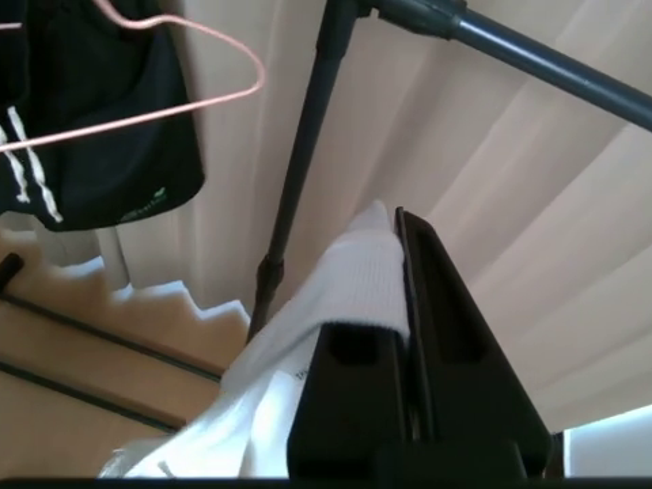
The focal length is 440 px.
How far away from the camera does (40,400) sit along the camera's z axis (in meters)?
1.176

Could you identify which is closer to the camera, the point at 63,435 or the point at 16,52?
the point at 16,52

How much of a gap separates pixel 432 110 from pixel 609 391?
39.17 inches

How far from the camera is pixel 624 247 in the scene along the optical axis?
2.382 feet

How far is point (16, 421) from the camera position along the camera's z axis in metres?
1.139

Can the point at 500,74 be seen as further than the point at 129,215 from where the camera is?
No

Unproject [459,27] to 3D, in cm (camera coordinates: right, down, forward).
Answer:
(8.0, -13.0, 25.7)

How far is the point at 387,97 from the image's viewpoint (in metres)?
0.649

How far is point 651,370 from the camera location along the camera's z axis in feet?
3.285

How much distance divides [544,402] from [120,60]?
4.487 ft

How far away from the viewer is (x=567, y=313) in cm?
92.0

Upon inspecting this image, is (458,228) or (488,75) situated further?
(458,228)

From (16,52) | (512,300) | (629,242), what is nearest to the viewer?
(16,52)

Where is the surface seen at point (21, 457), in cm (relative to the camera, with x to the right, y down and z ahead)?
(-72.9, 51.1, 110.1)

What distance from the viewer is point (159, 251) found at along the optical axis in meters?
1.236

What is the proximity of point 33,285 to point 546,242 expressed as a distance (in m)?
1.378

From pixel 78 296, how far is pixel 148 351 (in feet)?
0.903

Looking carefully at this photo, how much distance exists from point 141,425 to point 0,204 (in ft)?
2.667

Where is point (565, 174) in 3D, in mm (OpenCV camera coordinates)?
(368, -107, 647)

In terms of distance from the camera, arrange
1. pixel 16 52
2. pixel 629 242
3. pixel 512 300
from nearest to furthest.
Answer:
pixel 16 52
pixel 629 242
pixel 512 300

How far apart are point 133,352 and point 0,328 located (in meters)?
0.349

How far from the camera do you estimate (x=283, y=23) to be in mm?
614

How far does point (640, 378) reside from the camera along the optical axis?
104.1 cm
